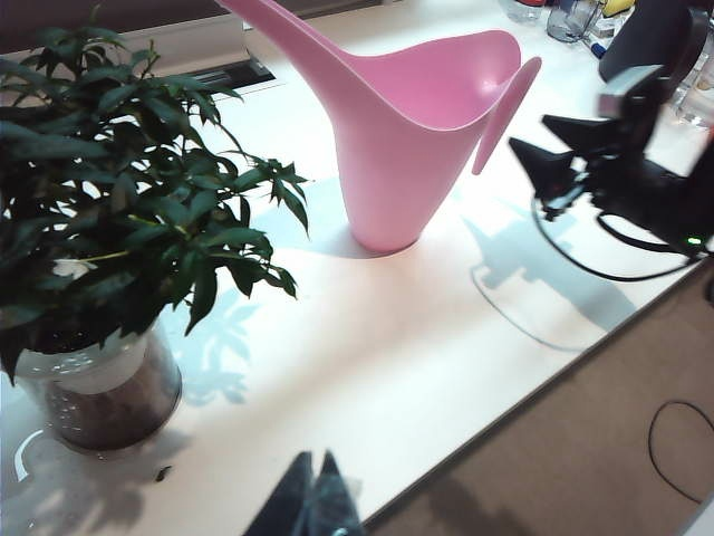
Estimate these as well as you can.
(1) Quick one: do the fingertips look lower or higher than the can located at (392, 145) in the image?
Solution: Lower.
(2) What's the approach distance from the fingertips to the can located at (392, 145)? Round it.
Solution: Around 37 centimetres.
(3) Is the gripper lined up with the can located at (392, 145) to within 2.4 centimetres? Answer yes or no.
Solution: No.
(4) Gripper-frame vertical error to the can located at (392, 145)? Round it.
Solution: Down 4 centimetres.
